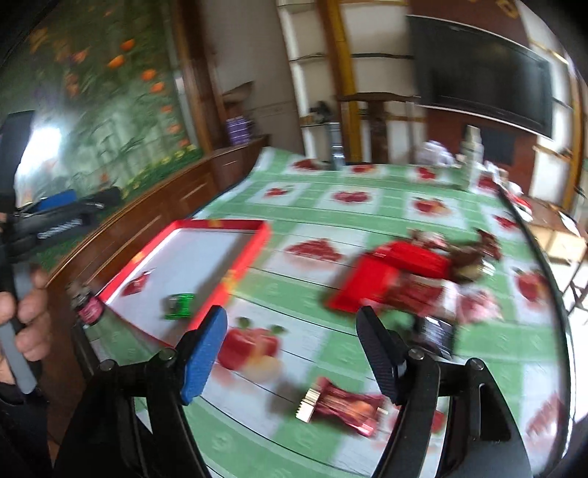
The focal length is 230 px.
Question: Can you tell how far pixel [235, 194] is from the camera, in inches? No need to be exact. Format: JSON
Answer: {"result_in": 25}

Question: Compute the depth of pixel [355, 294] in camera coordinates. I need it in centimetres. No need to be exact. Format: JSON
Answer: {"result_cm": 26}

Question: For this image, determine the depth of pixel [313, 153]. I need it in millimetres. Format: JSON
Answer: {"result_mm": 1581}

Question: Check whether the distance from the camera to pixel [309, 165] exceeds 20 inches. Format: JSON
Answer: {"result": true}

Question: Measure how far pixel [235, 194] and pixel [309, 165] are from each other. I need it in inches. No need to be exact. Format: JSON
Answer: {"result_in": 10}

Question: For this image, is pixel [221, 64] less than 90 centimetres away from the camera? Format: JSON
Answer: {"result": false}

